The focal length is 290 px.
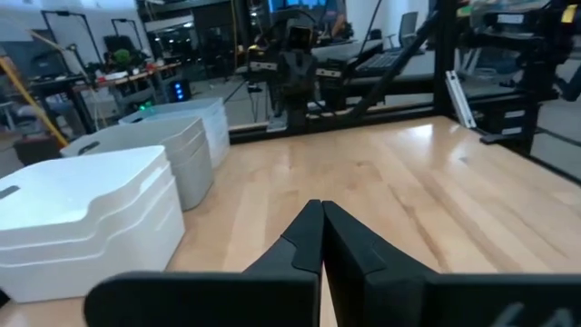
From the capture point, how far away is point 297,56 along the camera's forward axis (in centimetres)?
55.0

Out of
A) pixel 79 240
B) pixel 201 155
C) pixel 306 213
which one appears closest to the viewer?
pixel 306 213

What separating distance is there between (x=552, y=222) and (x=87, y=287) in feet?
1.753

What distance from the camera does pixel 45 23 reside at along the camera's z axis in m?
3.522

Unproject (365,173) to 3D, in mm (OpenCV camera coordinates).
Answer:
(126, 11, 513)

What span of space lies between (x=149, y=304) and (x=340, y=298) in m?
0.054

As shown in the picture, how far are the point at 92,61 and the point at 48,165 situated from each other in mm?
4402

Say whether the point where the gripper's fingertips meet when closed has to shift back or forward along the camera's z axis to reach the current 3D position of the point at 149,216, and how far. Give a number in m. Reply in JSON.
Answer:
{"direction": "forward", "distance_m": 0.220}

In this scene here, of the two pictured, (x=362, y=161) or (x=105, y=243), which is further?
(x=362, y=161)

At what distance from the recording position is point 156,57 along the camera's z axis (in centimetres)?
430.8

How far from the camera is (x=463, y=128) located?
63.7cm

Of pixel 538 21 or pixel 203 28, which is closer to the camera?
pixel 538 21

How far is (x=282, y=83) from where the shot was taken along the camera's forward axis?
0.547m

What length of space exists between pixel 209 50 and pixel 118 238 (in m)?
4.633

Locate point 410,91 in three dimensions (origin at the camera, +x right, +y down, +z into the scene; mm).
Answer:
(373, -238, 929)

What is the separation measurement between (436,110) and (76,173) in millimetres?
757

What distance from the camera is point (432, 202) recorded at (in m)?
0.406

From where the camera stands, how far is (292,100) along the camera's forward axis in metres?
0.746

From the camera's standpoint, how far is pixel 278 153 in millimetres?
662

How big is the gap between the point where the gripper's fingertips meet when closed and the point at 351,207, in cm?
32.6

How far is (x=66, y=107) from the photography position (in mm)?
3590

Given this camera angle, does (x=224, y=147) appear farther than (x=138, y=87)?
No

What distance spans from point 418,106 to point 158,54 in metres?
4.472

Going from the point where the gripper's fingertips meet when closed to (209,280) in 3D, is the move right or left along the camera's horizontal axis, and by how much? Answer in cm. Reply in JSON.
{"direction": "left", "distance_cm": 2.0}

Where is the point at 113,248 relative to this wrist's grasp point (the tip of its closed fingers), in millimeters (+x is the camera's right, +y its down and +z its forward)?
(-197, 66, 193)

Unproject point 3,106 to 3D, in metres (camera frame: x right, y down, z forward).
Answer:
(-3.500, -0.721, 3.518)

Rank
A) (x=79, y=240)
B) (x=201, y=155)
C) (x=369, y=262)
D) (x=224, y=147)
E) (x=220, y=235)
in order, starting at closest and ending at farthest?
(x=369, y=262) < (x=79, y=240) < (x=220, y=235) < (x=201, y=155) < (x=224, y=147)
